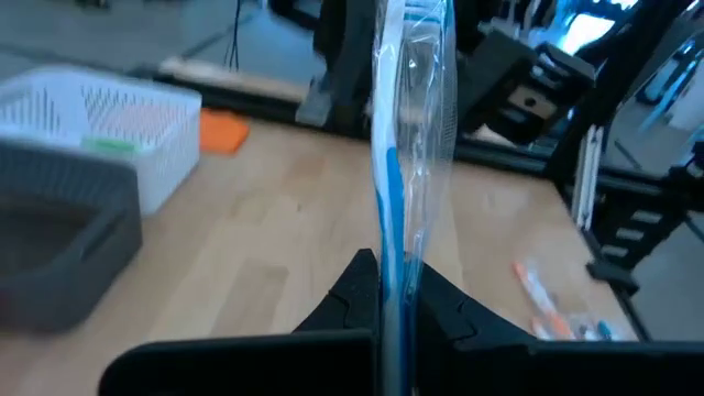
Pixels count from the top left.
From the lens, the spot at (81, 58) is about 2.50 m away.
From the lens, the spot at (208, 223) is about 0.39 m away.
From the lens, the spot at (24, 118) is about 0.40 m away.
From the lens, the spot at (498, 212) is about 0.50 m away.
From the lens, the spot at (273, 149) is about 0.53 m away.
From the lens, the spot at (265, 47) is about 3.16 m away.
